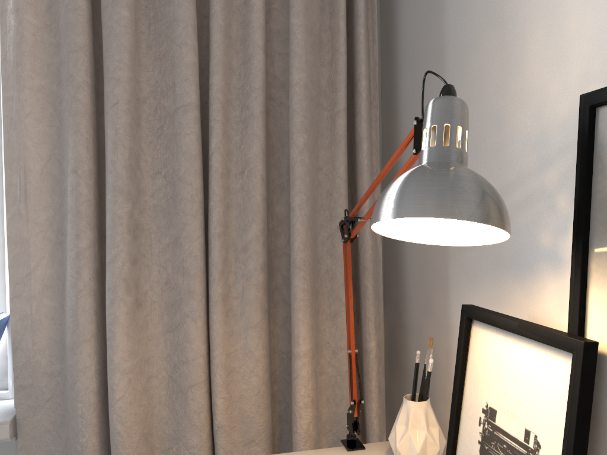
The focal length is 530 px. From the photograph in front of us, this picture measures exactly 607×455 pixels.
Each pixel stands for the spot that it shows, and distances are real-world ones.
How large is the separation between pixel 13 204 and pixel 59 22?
402mm

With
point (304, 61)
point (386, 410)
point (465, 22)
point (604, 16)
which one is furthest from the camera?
point (386, 410)

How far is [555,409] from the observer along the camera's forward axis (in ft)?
2.02

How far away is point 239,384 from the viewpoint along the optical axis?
1.18 m

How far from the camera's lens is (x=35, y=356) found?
114 cm

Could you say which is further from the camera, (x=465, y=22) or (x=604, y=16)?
(x=465, y=22)

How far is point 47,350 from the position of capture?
1.14 m

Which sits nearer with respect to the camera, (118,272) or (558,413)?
(558,413)

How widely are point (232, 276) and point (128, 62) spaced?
51 cm

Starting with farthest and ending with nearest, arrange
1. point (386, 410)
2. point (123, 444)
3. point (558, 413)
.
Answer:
point (386, 410), point (123, 444), point (558, 413)

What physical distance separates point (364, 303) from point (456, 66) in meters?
0.55

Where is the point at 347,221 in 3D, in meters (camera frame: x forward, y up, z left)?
(1.07, 0.01, -0.09)

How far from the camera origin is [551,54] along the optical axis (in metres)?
0.75

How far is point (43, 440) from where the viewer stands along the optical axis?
115cm

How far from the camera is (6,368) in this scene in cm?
129

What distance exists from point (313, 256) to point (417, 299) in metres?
0.26

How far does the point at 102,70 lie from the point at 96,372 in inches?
26.3

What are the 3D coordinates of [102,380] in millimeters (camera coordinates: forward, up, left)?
(1133, -333, 434)

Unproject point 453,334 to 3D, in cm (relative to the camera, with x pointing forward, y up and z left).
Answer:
(104, -22, -30)

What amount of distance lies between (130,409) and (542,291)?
2.73ft

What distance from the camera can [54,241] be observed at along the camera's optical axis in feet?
3.75

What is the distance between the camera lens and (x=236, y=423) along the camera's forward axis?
1.17 meters

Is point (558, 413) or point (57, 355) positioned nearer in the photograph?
point (558, 413)
